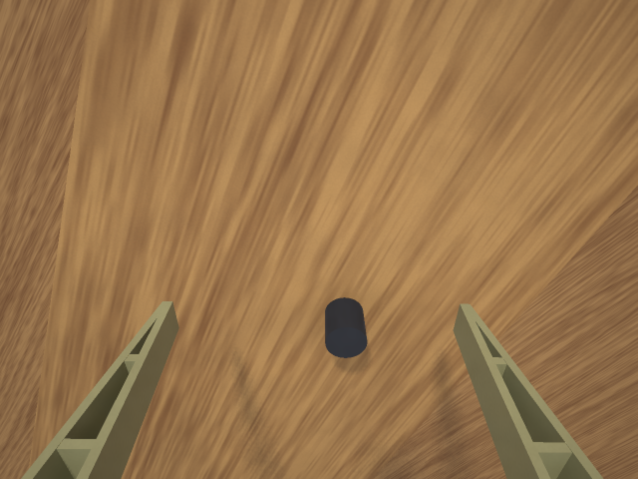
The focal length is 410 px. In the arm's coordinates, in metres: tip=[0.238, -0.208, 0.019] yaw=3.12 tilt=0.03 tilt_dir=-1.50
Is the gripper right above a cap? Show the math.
Cap: pixel (345, 328)
Going straight down, the gripper lands at: (317, 252)
Gap right in the picture ≈ 0.014 m
Gap up in the picture ≈ -0.028 m
Picture right, in the arm's axes = (cos(yaw), sin(yaw)) = (cos(3.12), sin(3.12)) = (-1.000, 0.022)
Picture up, in the arm's axes = (-sin(yaw), cos(yaw)) = (-0.022, -1.000)
Move = gap right × picture right + gap up × picture up = 0.014 × (-1.000, 0.022) + (-0.028) × (-0.022, -1.000) = (-0.013, 0.028) m
Target = tip + move = (0.238, -0.208) + (-0.013, 0.028) = (0.225, -0.180) m
Length of the move = √((-0.013)² + 0.028²) = 0.031 m
Lined up (within 0.02 m)? 0.031 ≥ 0.02, so no
